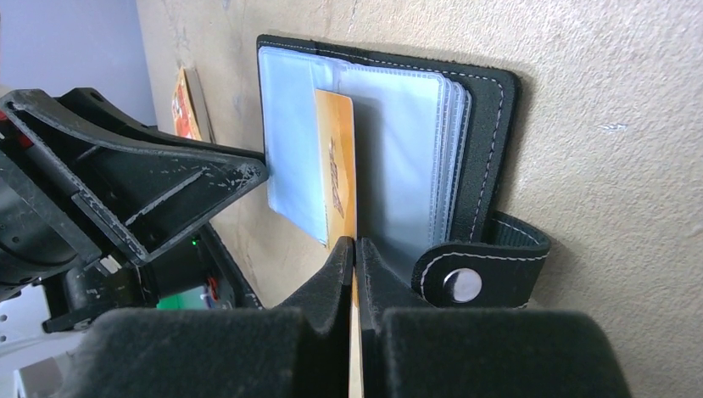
[INFO] distance camera to point column 460, row 257: 10 cm
[INFO] point column 430, row 184 camera range: 13 cm
[INFO] nearer the camera, point column 487, row 122 or point column 521, row 347: point column 521, row 347
[INFO] point column 177, row 25 depth: 35 cm
[INFO] direct distance point column 521, row 347–point column 487, row 122: 8 cm
